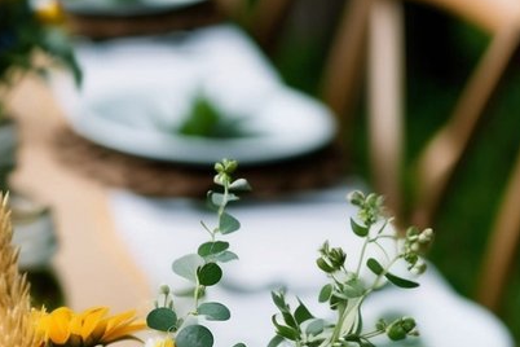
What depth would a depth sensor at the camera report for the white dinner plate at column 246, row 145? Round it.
2.7 meters
